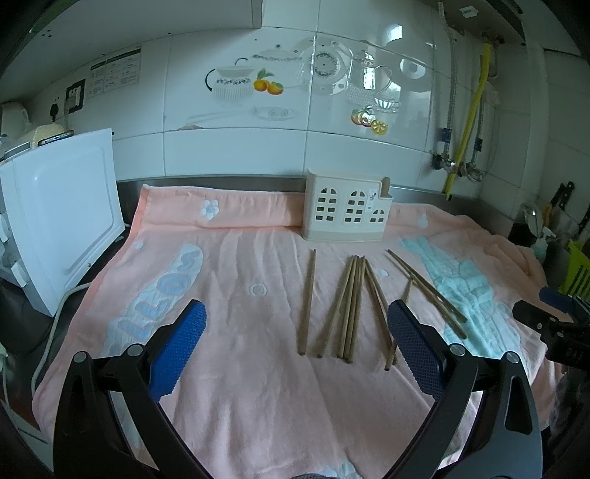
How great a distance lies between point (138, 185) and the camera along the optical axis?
0.438 metres

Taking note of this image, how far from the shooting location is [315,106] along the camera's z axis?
44.1 centimetres

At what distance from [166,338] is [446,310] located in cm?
38.6

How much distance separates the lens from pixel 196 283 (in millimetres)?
327

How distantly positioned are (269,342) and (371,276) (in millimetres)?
218

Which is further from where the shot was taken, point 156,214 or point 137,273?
point 156,214

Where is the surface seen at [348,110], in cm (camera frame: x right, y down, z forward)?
(11.7, -29.2, 45.3)

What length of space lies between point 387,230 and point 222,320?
454mm

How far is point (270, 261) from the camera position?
1.308ft

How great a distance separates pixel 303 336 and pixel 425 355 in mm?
212

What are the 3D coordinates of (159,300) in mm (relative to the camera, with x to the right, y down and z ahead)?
(-202, 92, 282)

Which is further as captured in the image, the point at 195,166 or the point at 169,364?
the point at 195,166

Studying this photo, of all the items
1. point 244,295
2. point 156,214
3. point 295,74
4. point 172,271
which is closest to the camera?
point 244,295

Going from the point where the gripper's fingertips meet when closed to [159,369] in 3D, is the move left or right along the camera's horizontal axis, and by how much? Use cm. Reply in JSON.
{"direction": "left", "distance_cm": 4.9}

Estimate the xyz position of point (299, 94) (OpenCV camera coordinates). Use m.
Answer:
(0.006, -0.312, 0.423)

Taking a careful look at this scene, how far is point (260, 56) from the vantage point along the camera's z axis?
1.200 feet

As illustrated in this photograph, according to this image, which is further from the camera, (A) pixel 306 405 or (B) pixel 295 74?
(B) pixel 295 74

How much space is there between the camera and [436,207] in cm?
57.3

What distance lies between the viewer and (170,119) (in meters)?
0.399

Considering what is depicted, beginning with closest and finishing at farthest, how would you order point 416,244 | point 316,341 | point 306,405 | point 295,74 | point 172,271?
1. point 306,405
2. point 316,341
3. point 172,271
4. point 295,74
5. point 416,244

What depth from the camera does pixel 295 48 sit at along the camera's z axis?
36.6 centimetres

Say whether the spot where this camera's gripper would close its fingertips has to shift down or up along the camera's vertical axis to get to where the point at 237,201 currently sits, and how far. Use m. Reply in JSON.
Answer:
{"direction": "up", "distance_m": 0.115}

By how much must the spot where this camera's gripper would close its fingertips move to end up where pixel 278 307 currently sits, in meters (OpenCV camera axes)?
(-0.026, 0.061, 0.174)

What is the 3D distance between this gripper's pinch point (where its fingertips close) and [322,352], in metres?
0.152

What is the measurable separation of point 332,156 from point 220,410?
1.700ft

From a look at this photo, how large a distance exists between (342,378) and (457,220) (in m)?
0.604

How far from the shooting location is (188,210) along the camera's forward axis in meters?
0.463
